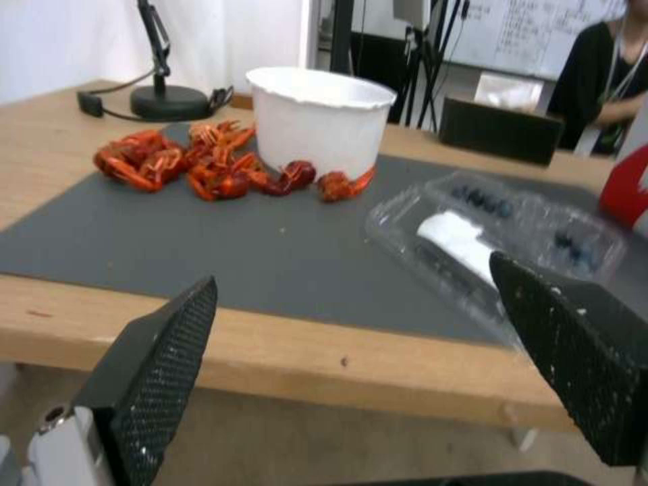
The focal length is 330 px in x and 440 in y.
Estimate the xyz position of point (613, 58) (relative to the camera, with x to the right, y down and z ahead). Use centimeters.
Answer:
(129.7, -62.2, 141.0)

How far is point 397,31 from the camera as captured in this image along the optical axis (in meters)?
2.420

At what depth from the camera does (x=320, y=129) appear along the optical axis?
1.357 ft

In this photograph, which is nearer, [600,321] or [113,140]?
[600,321]

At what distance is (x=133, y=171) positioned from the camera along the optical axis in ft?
1.272

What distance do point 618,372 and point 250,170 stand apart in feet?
1.286

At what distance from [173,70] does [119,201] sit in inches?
20.06

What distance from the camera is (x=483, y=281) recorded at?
0.966 ft

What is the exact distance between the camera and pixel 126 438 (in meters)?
0.068

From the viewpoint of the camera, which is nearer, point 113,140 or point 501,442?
point 113,140

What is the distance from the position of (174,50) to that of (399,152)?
0.542 meters

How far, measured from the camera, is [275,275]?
294mm

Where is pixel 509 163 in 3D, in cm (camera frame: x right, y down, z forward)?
(39.1, -13.0, 66.5)

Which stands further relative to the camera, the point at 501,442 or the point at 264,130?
the point at 501,442

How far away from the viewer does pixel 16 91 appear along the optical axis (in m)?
0.789

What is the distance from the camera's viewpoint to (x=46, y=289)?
25.2cm

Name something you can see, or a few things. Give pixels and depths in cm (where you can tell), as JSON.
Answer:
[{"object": "takeout container", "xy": [534, 227]}, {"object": "white bowl", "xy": [320, 118], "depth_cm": 40.7}]

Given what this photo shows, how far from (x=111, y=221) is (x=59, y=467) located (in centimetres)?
31.6
